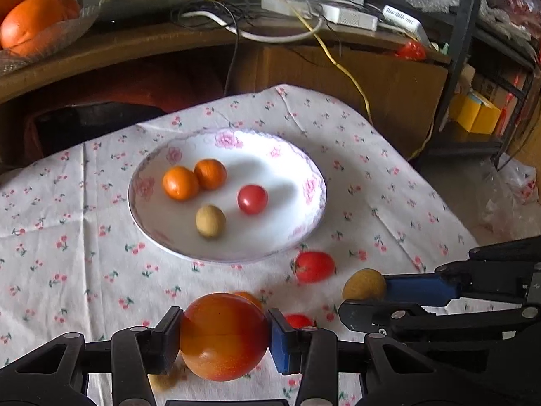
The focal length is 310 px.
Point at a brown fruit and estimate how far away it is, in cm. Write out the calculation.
Position in the image: (211, 220)
Edges: (210, 204), (210, 239)
Size in the image = 239 - 204 = 35 px
Real size ≈ 3.0 cm
Distance = focal length · real size / size in the image = 310 · 3.0 / 35 = 26.6 cm
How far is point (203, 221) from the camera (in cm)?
25.9
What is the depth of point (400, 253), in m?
0.270
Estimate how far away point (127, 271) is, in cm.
25.9
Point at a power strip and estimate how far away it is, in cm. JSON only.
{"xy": [347, 15], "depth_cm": 44.5}
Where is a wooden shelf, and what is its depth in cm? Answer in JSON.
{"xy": [145, 43], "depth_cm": 30.5}
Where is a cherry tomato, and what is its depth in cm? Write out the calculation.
Position in the image: (251, 199)
Edges: (237, 199), (268, 199)
Size in the image = 268 - 237 = 31 px
Real size ≈ 2.8 cm
Distance = focal length · real size / size in the image = 310 · 2.8 / 31 = 28.0 cm
